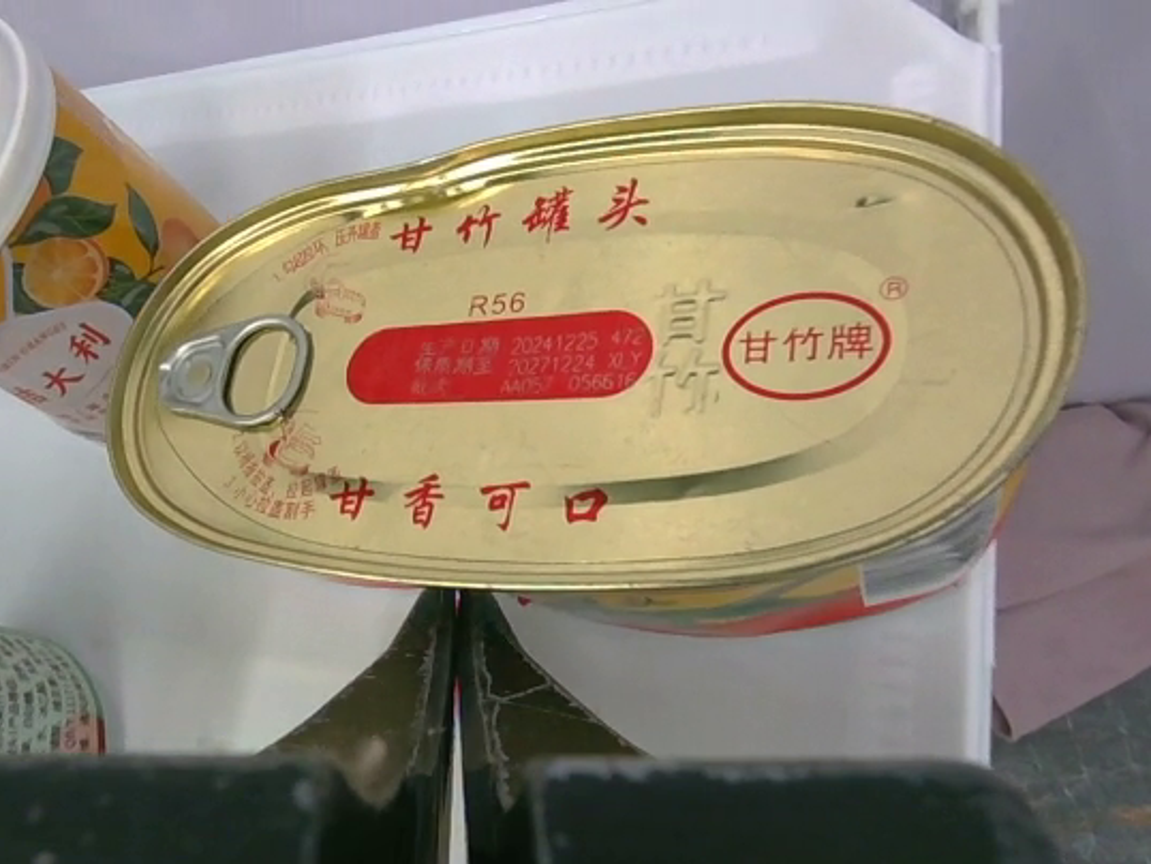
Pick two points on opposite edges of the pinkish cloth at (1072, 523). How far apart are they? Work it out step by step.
Real size ≈ 13.5 cm
Edges: (1072, 409), (1072, 708)
Apparent size = 708 - 409 = 299 px
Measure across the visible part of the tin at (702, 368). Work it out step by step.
Real size ≈ 14.5 cm
Edges: (120, 368), (1072, 368)
Apparent size = 1072 - 120 = 952 px
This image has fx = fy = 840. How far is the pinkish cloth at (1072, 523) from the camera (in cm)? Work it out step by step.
Depth = focal length * real size / apparent size = 840 * 13.5 / 299 = 37.9 cm
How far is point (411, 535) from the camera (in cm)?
11.6
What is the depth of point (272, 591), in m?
0.177
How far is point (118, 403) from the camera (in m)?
0.149
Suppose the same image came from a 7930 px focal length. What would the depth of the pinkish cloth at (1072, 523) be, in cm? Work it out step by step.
Depth = focal length * real size / apparent size = 7930 * 13.5 / 299 = 358.0 cm
